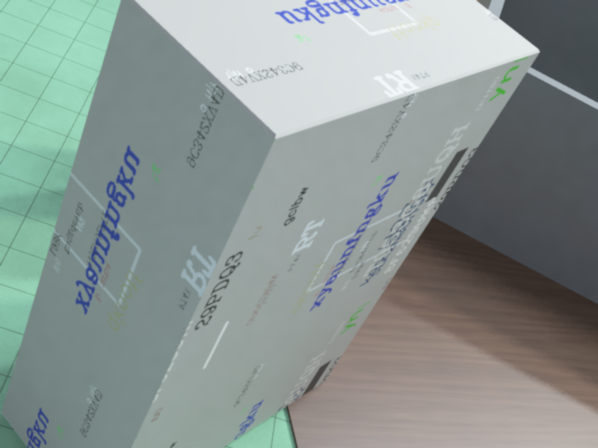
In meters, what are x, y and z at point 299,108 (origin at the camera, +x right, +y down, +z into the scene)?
(0.000, -0.031, 0.246)

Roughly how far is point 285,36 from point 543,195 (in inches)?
13.45

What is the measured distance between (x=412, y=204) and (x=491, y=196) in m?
0.241

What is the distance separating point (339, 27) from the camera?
28.9 cm

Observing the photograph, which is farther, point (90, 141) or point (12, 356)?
point (12, 356)

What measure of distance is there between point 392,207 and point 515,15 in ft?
1.387

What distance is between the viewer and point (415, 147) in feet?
1.025

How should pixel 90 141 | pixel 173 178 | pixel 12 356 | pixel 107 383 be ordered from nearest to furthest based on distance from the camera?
pixel 173 178
pixel 90 141
pixel 107 383
pixel 12 356

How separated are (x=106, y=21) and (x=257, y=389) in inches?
13.44

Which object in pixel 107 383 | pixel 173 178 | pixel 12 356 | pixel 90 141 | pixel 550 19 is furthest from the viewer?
pixel 550 19

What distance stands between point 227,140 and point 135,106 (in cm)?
3.7

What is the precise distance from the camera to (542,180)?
0.566m

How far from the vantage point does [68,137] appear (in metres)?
0.527

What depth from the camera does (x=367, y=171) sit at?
0.971 feet

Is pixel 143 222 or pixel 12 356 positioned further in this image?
pixel 12 356

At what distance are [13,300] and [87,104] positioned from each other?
0.167 m

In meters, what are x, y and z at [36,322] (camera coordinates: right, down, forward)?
(-0.098, 0.037, 0.341)

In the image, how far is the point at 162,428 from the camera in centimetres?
33.2

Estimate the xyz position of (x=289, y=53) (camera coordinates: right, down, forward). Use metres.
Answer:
(-0.003, -0.050, 0.265)

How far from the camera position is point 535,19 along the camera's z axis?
27.85 inches

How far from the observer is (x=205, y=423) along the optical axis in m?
0.366

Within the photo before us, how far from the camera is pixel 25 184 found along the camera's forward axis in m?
0.487

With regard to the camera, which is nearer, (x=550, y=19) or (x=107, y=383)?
(x=107, y=383)
